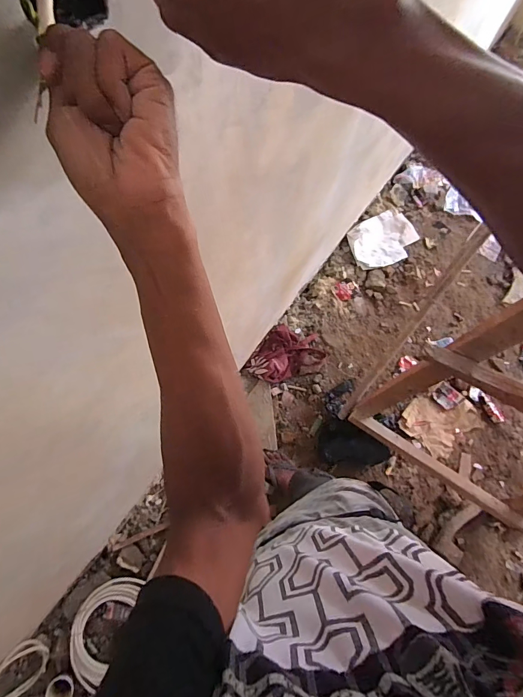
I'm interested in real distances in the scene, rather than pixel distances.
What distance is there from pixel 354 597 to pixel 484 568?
1336 millimetres

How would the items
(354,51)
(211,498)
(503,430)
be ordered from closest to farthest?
(354,51) < (211,498) < (503,430)

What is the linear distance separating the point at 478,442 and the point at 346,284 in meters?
0.750

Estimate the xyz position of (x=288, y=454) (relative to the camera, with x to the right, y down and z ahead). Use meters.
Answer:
(0.095, 0.384, 1.419)

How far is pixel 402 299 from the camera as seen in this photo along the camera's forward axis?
5.079 ft

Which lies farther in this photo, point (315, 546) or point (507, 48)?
point (507, 48)

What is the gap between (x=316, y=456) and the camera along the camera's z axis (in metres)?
1.431

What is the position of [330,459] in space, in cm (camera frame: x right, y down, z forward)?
(24.0, 38.6, 137.7)

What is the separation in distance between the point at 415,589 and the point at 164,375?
0.239 meters

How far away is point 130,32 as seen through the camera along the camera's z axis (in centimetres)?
25.0

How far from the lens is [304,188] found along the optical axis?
2.555 feet

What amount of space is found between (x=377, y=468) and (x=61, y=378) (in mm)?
1215

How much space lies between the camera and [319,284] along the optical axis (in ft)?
5.121

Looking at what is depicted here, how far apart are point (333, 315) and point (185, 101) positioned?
1.240 meters

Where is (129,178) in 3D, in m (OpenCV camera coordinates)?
(-0.074, -0.096, 0.198)

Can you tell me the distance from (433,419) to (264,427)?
0.632 m

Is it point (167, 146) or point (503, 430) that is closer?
point (167, 146)

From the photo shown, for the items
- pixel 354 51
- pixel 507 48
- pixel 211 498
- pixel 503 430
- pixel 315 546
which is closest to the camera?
pixel 354 51

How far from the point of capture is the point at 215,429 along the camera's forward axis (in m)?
0.276

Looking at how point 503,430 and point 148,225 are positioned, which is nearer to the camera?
point 148,225

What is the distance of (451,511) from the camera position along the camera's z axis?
53.26 inches

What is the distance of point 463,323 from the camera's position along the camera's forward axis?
1.540 m

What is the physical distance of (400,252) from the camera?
159.6cm
